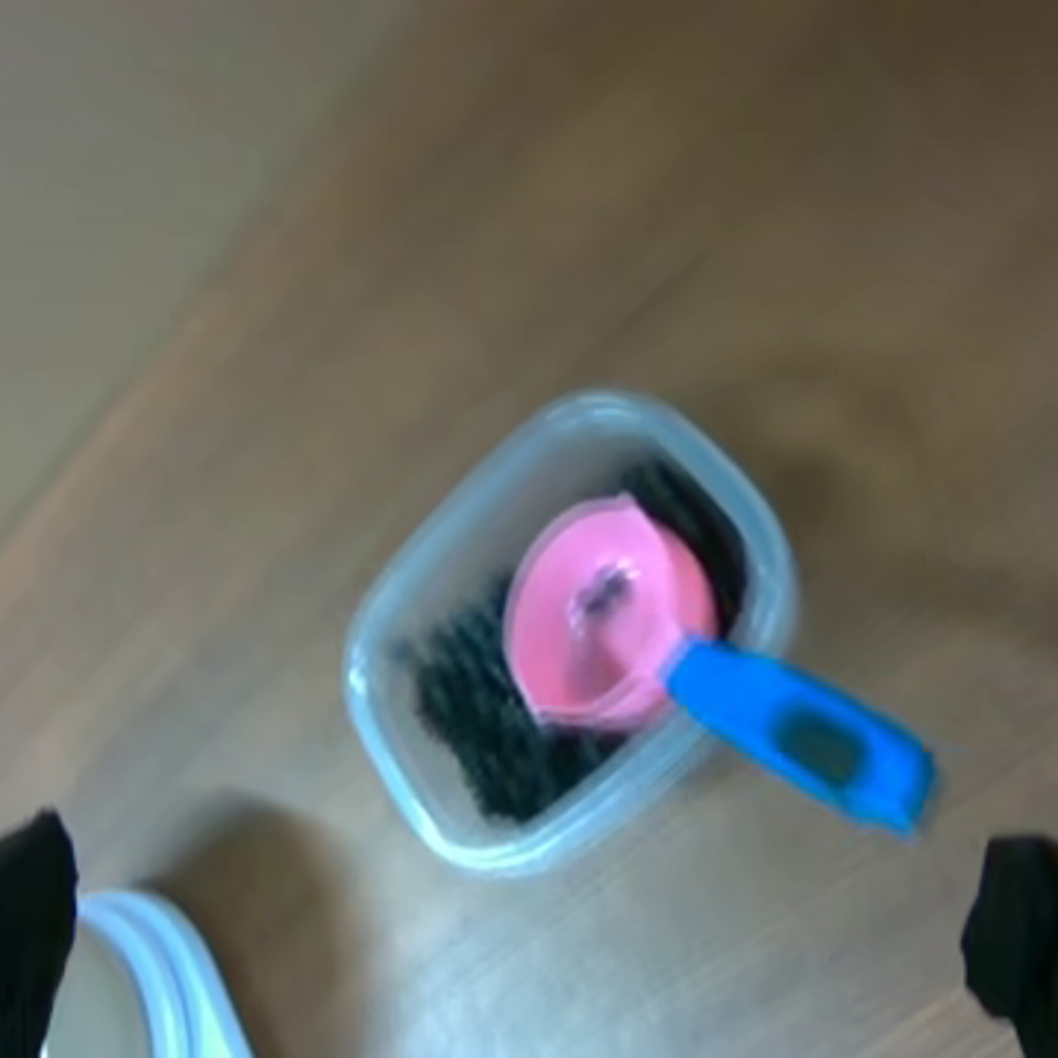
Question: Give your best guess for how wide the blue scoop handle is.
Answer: About 26 mm.

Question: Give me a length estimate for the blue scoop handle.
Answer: I'd say 78 mm.

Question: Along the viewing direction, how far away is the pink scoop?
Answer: The pink scoop sits about 352 mm away.

